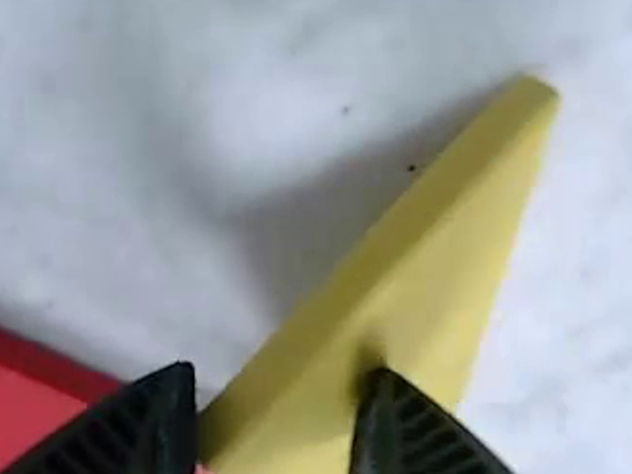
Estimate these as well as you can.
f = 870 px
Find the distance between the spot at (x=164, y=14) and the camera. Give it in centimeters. About 12.0 cm
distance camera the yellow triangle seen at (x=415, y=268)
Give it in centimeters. About 12.3 cm
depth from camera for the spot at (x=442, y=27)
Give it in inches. About 4.8 in
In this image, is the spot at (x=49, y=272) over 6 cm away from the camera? Yes
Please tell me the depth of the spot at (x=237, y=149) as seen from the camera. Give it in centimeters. About 13.0 cm
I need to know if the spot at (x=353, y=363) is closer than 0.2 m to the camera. Yes
